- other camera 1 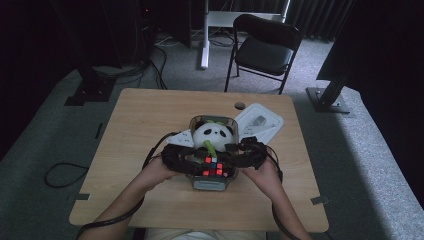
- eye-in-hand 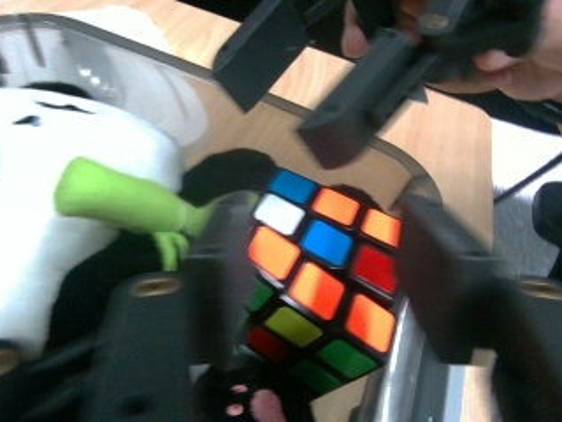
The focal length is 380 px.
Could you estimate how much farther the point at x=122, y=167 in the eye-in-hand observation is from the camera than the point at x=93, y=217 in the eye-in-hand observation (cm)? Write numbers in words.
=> four centimetres
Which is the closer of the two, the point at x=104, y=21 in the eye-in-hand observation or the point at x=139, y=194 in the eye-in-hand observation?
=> the point at x=139, y=194 in the eye-in-hand observation
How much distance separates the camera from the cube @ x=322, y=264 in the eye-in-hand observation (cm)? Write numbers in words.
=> twelve centimetres
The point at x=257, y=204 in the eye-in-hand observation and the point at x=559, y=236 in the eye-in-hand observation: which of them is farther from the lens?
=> the point at x=559, y=236 in the eye-in-hand observation
